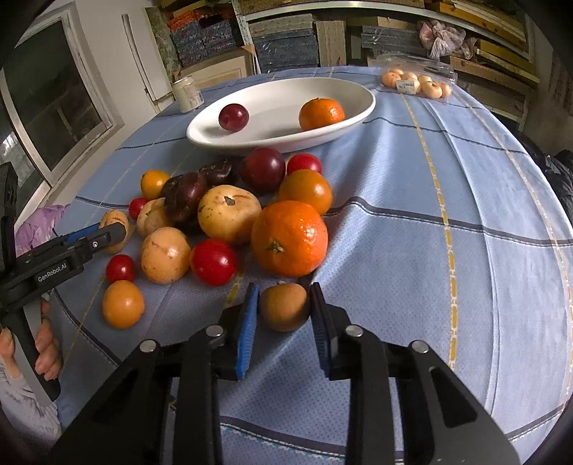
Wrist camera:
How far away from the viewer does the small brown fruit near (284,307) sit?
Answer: 10.9 centimetres, roughly.
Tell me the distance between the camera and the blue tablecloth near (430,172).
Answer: The depth is 17.8 centimetres.
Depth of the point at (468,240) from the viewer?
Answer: That's 12.7 centimetres.
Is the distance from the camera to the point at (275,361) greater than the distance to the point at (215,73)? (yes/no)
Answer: No.
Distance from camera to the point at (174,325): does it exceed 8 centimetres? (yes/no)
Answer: Yes.
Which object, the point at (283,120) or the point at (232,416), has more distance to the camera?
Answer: The point at (283,120) is the more distant one.
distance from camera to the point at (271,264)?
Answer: 12.2 centimetres or so.
